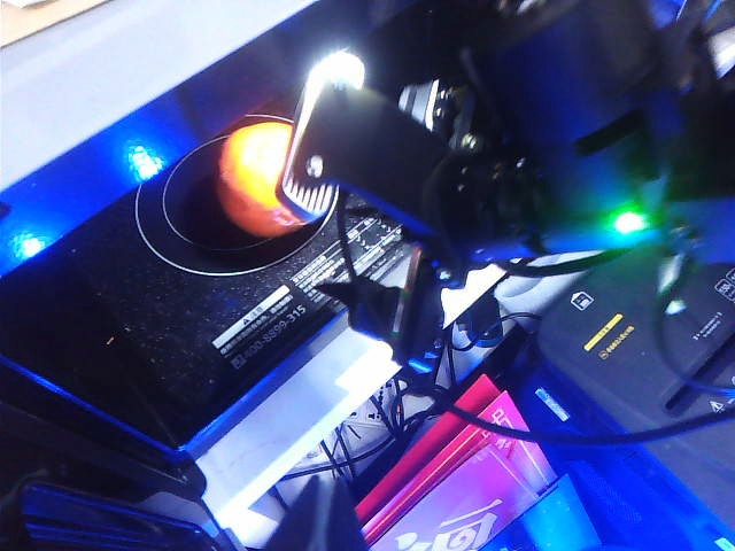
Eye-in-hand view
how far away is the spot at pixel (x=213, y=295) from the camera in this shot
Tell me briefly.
The range from the camera to the spot at pixel (x=213, y=295) is 364 mm.
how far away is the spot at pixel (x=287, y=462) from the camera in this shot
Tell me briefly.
The range from the camera to the spot at pixel (x=287, y=462) is 368 mm.
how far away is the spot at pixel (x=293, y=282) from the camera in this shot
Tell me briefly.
The range from the camera to the spot at pixel (x=293, y=282) is 367 mm.
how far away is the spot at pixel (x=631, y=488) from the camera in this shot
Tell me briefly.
The range from the camera to the spot at pixel (x=631, y=488) is 623 mm.
